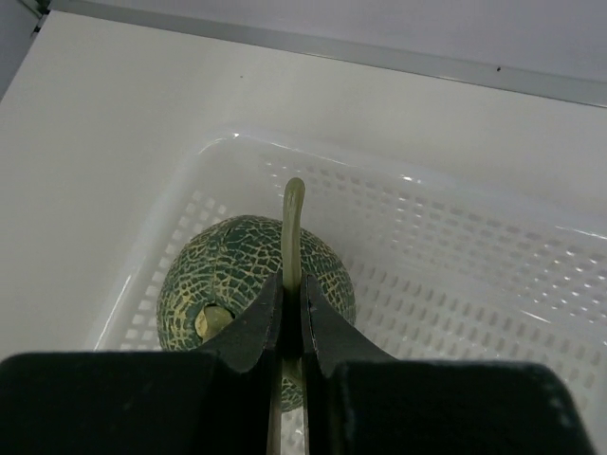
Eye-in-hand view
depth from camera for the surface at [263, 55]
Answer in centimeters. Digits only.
38.7
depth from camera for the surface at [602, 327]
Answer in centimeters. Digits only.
24.3
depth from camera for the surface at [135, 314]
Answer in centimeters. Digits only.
24.4
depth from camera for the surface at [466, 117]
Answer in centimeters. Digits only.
31.8
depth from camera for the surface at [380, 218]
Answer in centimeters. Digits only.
26.0
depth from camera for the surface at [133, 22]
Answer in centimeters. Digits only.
45.0
